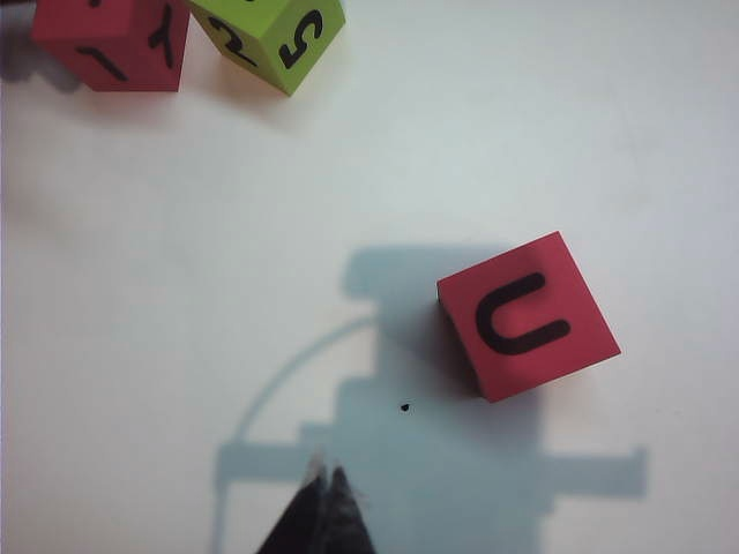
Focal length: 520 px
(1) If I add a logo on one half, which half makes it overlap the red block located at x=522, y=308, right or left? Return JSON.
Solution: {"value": "right"}
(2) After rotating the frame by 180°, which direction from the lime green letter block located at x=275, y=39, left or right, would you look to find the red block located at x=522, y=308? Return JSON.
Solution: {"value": "left"}
